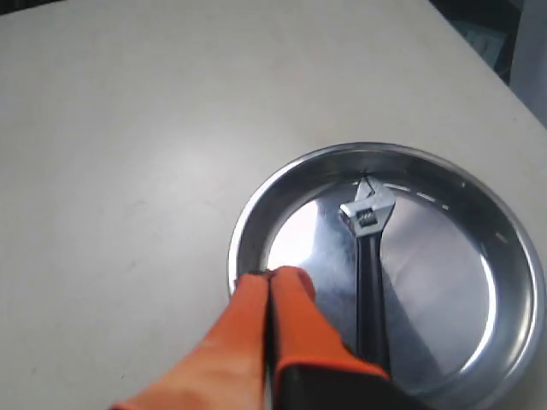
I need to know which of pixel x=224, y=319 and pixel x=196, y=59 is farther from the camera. Pixel x=196, y=59.
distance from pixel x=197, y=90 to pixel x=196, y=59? About 5.5 centimetres.
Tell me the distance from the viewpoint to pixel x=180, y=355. About 33.0 centimetres.
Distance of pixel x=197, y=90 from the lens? About 49.1 centimetres.
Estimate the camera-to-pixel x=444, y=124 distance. About 43.5 centimetres.
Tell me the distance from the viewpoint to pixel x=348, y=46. About 51.2 centimetres.
